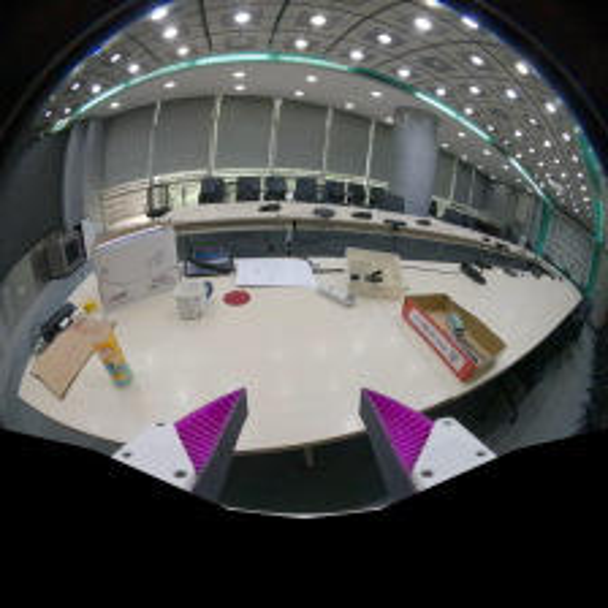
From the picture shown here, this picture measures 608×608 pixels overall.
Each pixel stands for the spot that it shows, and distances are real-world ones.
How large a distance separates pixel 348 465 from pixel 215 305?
3.272 ft

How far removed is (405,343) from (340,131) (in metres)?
6.13

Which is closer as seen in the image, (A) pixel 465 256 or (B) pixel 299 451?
(B) pixel 299 451

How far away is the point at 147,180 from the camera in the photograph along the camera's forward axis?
369.4 cm

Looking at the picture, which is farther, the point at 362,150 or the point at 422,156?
the point at 362,150

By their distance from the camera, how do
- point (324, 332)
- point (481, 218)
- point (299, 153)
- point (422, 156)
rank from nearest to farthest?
point (324, 332), point (422, 156), point (299, 153), point (481, 218)

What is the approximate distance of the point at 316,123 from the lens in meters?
4.47

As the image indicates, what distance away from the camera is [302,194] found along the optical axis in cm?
498.9

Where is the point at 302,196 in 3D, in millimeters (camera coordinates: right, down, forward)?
(-40, -2418, 5024)

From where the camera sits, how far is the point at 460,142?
436.8cm

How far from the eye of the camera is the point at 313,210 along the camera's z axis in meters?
2.15

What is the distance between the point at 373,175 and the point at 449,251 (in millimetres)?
4103

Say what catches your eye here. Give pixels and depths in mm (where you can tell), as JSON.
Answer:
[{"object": "cardboard box", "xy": [373, 272], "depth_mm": 790}, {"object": "white monitor", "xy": [134, 264], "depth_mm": 614}, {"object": "orange-red box", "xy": [451, 335]}, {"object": "pale cup", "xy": [191, 302], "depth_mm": 603}, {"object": "small red disc", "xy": [237, 299], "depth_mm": 745}, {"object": "large pale table", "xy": [299, 354], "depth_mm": 562}]

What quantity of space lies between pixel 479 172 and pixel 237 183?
9.83 metres

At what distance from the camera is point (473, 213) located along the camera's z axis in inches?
311.70

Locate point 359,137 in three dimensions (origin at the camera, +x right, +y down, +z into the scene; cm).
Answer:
(146.5, -440.8, 502.8)

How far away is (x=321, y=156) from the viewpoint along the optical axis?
5023mm

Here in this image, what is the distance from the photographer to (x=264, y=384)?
1.554 feet
